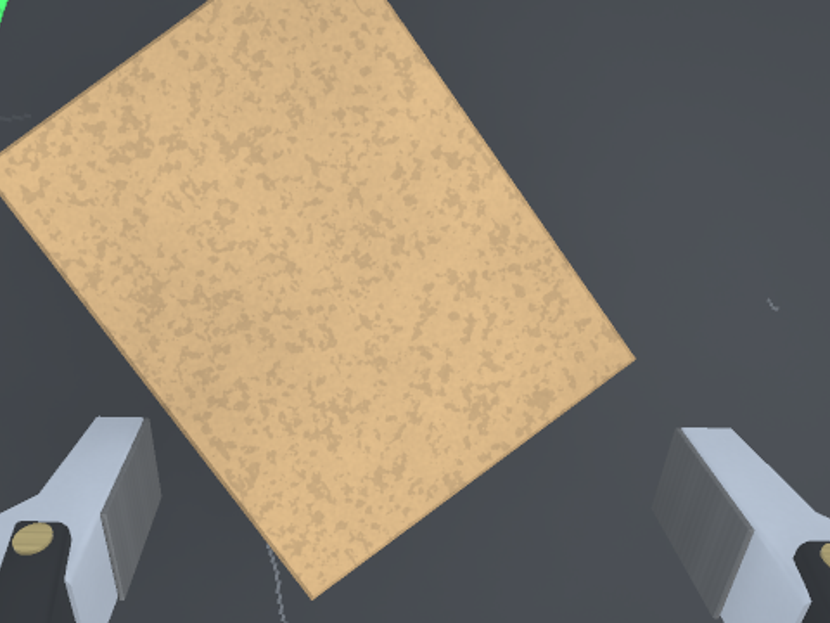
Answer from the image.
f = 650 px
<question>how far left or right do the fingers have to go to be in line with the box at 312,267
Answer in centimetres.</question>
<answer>1.5 cm left</answer>
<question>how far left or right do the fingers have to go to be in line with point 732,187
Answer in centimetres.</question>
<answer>6.3 cm right</answer>
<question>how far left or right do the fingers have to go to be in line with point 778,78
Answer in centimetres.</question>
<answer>7.1 cm right</answer>
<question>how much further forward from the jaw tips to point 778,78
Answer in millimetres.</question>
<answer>50 mm</answer>
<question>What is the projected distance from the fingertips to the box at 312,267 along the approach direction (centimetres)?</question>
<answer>0.6 cm</answer>
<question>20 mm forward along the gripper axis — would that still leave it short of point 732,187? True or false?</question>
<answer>True</answer>
